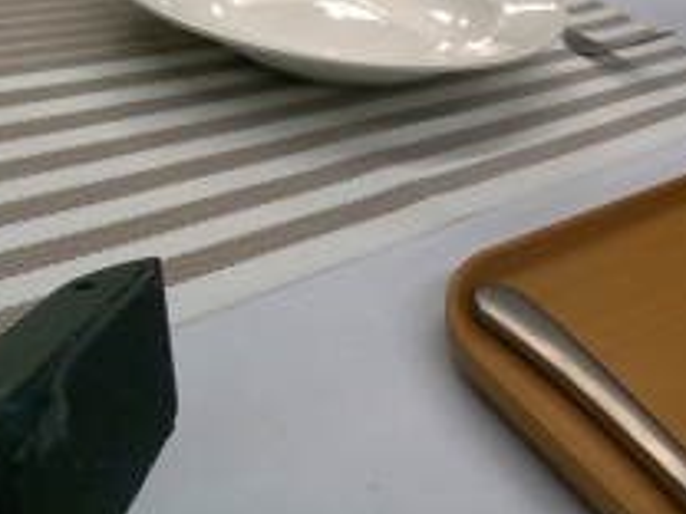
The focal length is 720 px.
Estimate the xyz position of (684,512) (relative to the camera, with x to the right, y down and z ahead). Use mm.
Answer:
(81, 60, 160)

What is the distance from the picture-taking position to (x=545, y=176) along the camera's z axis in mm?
281

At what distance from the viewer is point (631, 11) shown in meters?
0.46

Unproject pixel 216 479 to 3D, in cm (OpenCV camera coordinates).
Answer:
(-2.8, 5.0, 16.1)

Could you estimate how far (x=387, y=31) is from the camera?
35.9 cm

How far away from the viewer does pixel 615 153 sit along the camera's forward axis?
0.31 metres

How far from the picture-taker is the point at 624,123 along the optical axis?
328 mm

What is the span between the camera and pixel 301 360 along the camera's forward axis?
0.19 m

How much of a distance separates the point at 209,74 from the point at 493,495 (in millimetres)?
216

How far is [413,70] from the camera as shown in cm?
26.3

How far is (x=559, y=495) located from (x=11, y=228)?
0.17m

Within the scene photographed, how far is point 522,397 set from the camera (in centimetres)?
17.1

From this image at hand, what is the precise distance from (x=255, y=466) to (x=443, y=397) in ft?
0.17

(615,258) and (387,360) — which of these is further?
(615,258)

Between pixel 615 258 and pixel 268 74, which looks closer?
pixel 615 258

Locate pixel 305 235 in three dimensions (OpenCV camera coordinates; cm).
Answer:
(-1.2, -0.7, 23.3)

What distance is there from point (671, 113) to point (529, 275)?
17.9 centimetres

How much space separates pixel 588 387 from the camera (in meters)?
0.18

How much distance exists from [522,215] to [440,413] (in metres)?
0.10

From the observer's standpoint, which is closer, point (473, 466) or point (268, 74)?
point (473, 466)

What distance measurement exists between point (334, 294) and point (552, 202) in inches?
4.08

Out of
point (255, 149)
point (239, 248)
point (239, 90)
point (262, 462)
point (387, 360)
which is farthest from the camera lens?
point (239, 90)

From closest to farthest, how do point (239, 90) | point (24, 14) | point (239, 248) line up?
point (239, 248) < point (239, 90) < point (24, 14)
